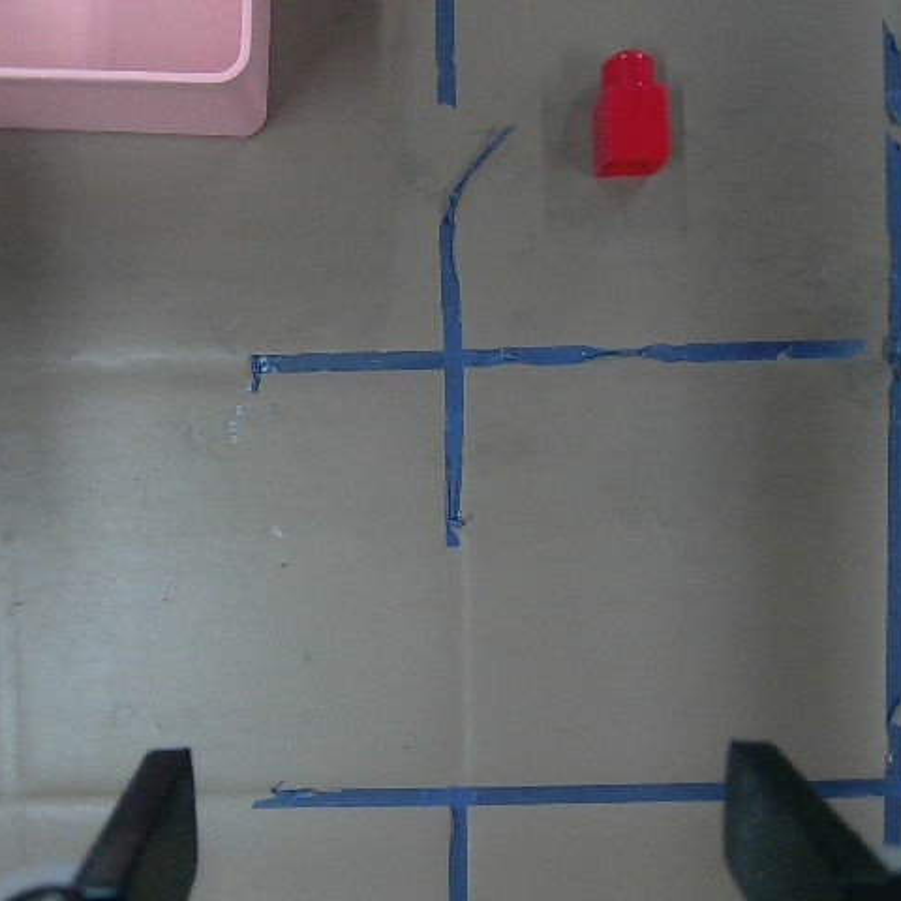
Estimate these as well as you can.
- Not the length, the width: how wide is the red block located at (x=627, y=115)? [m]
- 0.037 m
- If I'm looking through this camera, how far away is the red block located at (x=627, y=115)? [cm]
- 43.4 cm
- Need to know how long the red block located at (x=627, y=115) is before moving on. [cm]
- 6.3 cm
